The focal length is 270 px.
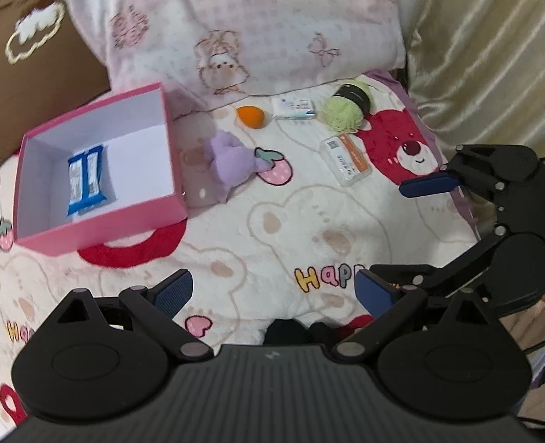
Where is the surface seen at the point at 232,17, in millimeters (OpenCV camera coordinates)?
(-68, -350, 360)

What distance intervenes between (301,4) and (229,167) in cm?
34.2

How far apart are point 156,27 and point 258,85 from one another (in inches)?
9.06

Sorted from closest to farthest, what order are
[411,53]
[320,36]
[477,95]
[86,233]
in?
[86,233] < [320,36] < [477,95] < [411,53]

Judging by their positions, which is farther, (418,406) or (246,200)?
(246,200)

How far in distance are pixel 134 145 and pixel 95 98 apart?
0.168 meters

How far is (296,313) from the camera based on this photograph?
388 mm

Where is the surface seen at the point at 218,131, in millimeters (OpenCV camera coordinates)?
(-95, -160, 452)

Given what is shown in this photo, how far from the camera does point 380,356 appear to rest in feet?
0.203

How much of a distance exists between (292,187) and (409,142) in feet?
0.969

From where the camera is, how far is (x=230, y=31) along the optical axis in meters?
0.378

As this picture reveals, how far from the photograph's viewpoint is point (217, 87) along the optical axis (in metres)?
0.450

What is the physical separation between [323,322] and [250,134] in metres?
0.349

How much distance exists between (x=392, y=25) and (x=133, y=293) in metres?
0.683

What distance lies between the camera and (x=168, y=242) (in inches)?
16.01

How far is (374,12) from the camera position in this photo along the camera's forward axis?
0.417 meters

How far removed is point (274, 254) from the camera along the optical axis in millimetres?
402

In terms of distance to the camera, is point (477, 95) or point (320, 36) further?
point (477, 95)

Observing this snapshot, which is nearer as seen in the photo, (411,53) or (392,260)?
(392,260)

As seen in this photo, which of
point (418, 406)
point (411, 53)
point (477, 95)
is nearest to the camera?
point (418, 406)

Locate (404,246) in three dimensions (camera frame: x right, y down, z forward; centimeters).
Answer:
(23.6, 4.5, 43.8)

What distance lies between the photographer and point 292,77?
479 millimetres

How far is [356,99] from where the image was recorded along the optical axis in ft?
1.487
